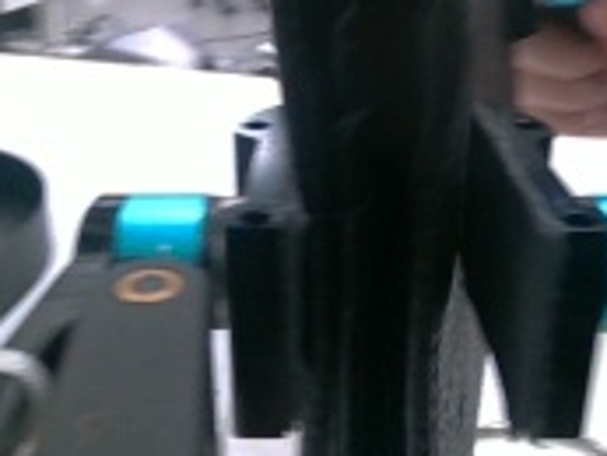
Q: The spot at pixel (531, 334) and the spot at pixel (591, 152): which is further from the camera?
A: spot at pixel (591, 152)
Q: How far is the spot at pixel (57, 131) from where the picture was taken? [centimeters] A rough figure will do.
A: 50
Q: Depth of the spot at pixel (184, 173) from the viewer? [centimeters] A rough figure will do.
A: 44
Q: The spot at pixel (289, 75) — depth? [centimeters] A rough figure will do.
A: 8
